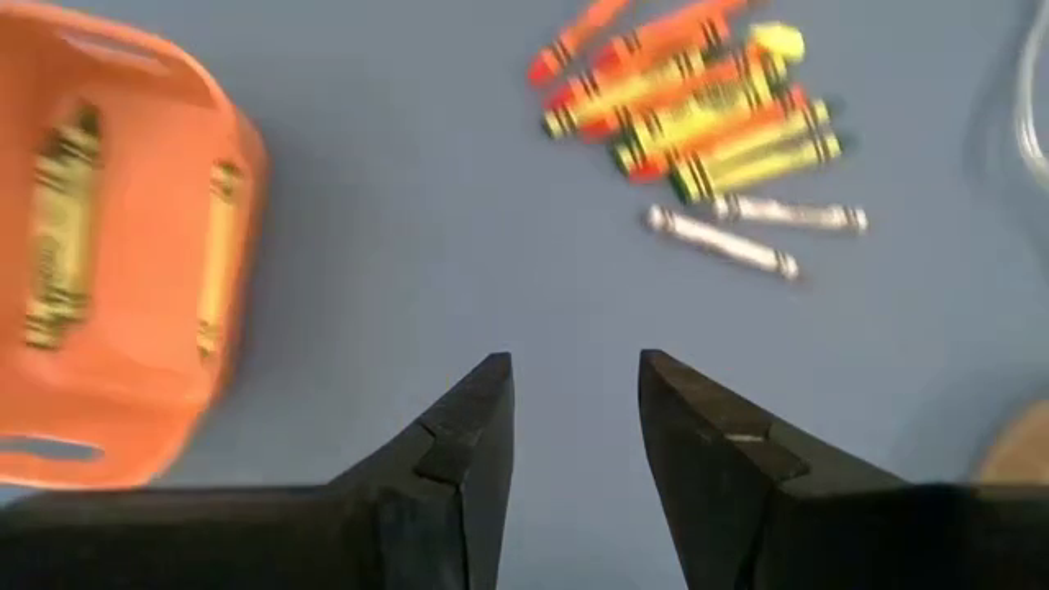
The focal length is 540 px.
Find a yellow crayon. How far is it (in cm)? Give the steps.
Position in the image: (223, 194)
Opposite edges: (204, 358), (228, 163)
Apparent size = √((228 − 204)² + (358 − 163)²) = 196 px
Physical size ≈ 8.5 cm
Depth = focal length × physical size / apparent size = 540 × 8.5 / 196 = 23.4 cm
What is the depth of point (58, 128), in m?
0.21
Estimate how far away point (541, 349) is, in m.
0.26
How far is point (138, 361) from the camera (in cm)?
23.2
